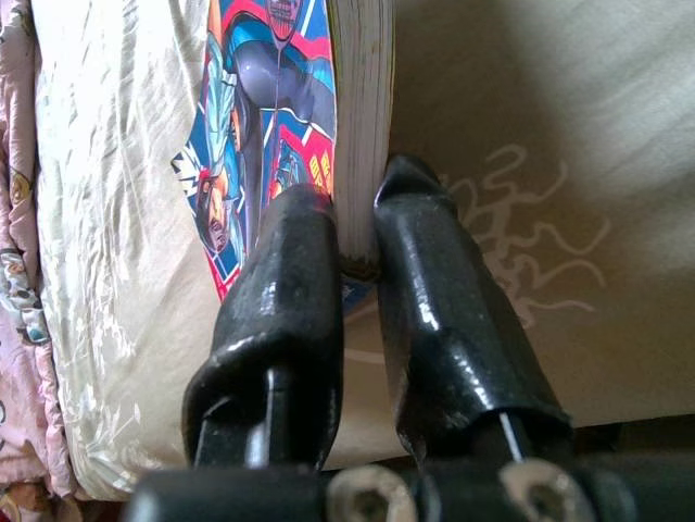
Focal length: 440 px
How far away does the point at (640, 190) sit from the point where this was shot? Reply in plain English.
Around 9.1 cm.
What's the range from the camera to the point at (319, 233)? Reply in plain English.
Close to 6.8 cm.
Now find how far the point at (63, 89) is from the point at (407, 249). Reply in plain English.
My estimate is 67.2 cm.
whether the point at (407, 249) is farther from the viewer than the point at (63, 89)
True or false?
False.
